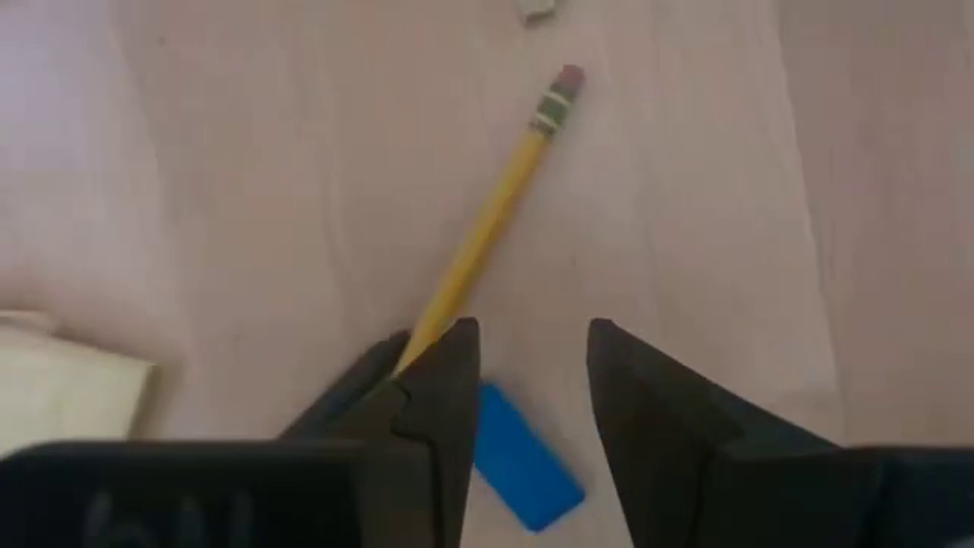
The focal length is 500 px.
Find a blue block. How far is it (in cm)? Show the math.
Pixel: (524, 475)
Edge pixels: (484, 482), (539, 436)
Size in the image = √((539 − 484)² + (482 − 436)²) = 72 px
Physical size ≈ 2.1 cm
Depth = focal length × physical size / size in the image = 500 × 2.1 / 72 = 14.6 cm
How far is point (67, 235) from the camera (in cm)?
15.6
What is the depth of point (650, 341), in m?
0.15
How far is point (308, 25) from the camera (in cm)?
14.7
